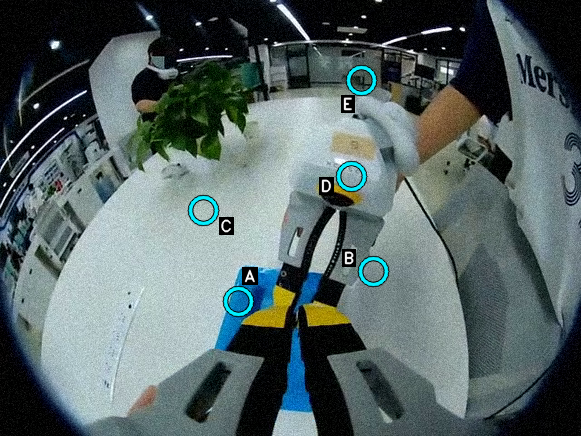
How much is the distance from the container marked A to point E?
Roughly 686.5 cm
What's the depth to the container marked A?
Roughly 22.1 cm
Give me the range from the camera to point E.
Roughly 477.4 cm
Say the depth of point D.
Roughly 10.1 cm
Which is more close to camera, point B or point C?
Point B
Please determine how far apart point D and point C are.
Roughly 40.8 cm
